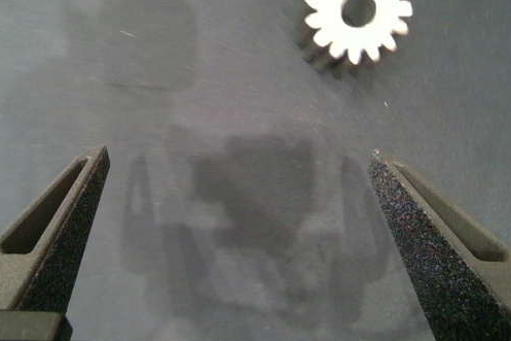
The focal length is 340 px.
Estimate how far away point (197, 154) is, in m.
0.171
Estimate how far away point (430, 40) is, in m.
0.163
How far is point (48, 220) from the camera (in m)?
0.092
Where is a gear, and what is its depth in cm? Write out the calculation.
Pixel: (353, 22)
Opposite edges: (302, 25), (406, 25)
Apparent size = 406 - 302 = 104 px
Actual size ~ 4.4 cm
Distance from the camera = focal length * actual size / apparent size = 340 * 4.4 / 104 = 14.4 cm
